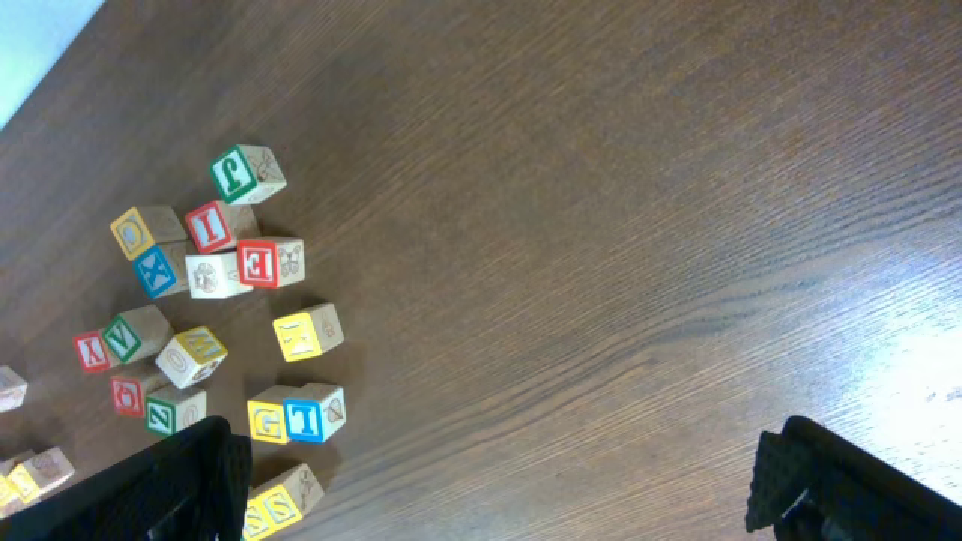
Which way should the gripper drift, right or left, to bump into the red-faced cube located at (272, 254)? left
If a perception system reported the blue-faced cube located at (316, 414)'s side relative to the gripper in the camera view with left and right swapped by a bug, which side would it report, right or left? right
